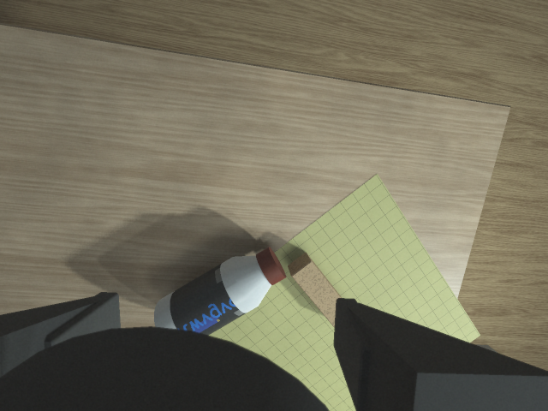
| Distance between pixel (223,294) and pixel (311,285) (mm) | 80 |
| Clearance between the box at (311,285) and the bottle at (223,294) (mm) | 6 |
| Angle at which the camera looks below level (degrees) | 78 |
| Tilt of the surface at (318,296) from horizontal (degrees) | 0 |
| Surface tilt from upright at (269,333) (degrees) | 90 |
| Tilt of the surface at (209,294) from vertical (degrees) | 52 |
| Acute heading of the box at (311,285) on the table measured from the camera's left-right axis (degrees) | 53 |
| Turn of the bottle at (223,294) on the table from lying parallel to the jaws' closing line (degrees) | 31 |
